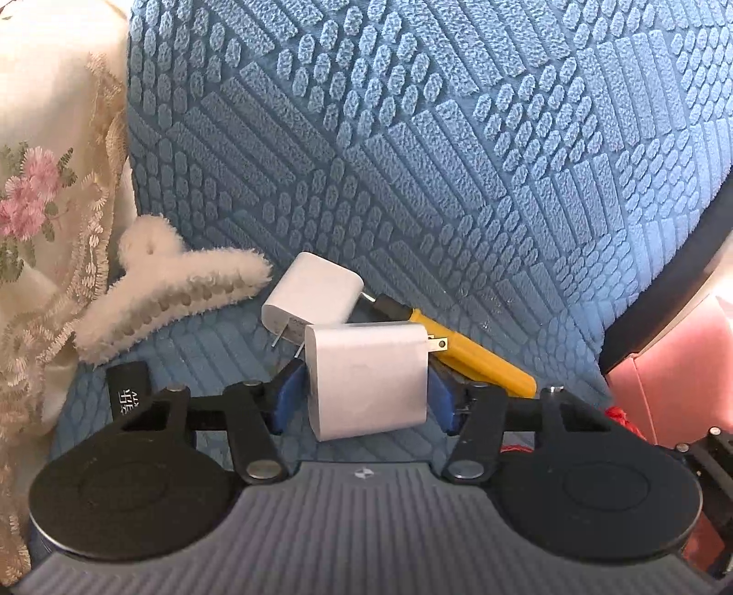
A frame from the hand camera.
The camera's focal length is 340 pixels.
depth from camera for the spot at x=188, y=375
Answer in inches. 6 in
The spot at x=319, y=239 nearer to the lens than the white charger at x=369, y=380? No
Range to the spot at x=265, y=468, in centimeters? 6 cm
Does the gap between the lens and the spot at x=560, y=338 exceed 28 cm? No
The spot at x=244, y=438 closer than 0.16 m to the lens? Yes
